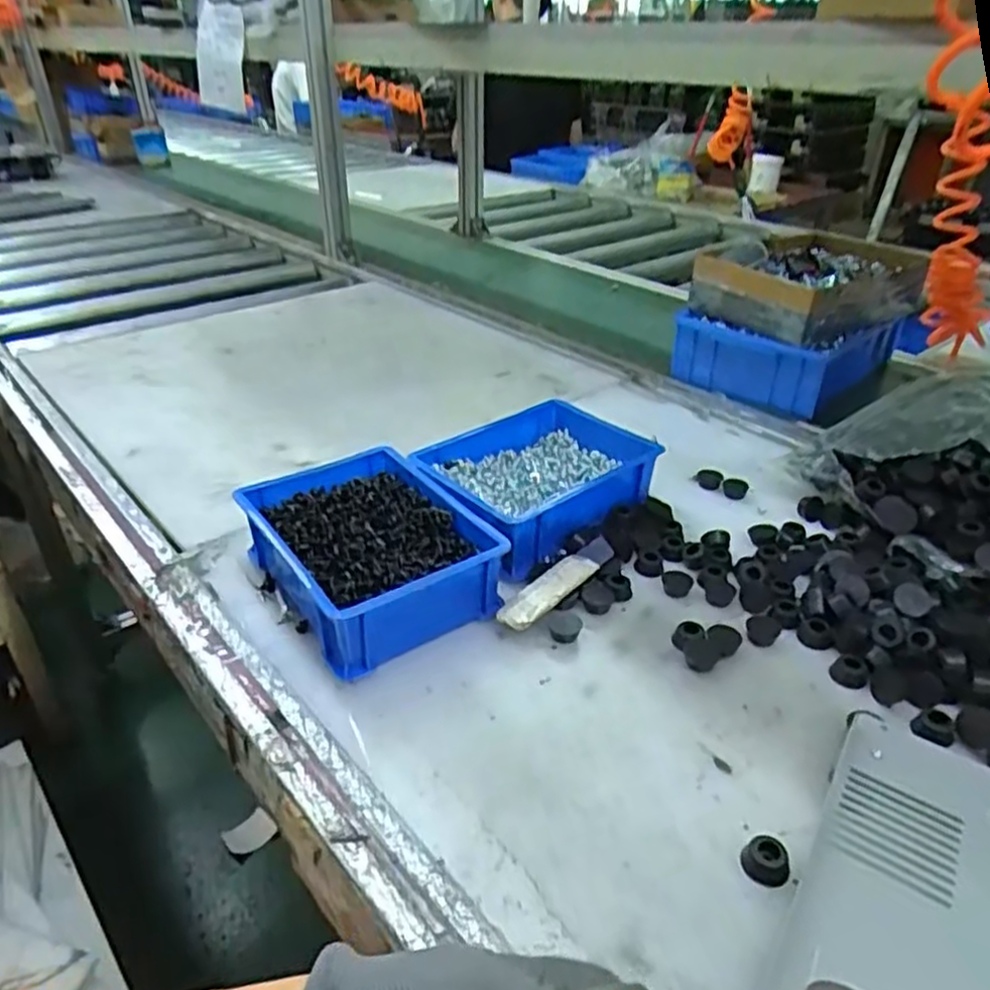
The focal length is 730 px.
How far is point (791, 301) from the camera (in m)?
0.863
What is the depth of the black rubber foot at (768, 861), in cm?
39.2
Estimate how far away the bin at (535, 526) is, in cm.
68.0
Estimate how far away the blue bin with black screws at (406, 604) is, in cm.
58.3
